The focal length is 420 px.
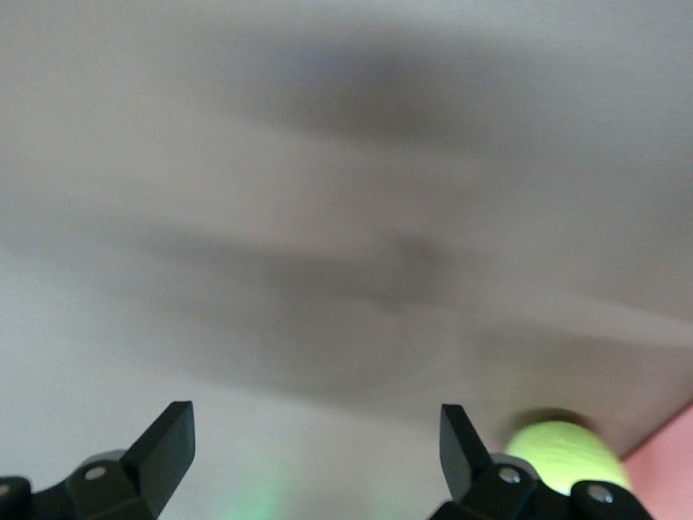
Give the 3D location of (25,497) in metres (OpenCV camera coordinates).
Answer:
(-0.078, 0.057, 0.100)

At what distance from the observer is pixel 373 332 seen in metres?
0.247

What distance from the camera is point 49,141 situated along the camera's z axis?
20.0 cm

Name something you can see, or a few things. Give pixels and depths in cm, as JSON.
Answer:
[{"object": "fuzzy yellow-green tennis ball", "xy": [569, 456], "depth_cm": 24.0}]

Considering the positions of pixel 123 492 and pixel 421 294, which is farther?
pixel 421 294

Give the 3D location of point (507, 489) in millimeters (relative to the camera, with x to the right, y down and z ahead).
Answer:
(38, 55, 100)

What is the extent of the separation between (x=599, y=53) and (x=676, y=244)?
0.332 feet

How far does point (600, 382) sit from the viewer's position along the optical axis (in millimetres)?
251

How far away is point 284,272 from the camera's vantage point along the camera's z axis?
0.753 feet

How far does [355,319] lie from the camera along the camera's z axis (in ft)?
0.796

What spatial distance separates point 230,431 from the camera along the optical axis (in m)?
0.316

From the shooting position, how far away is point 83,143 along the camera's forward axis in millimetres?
199

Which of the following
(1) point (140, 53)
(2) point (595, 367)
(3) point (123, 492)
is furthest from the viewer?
(2) point (595, 367)

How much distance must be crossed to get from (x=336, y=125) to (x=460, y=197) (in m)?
0.066

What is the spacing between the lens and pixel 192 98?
183 millimetres

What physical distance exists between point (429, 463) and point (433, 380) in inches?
3.58

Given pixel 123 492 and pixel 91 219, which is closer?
pixel 123 492

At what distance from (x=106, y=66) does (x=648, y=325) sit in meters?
0.295
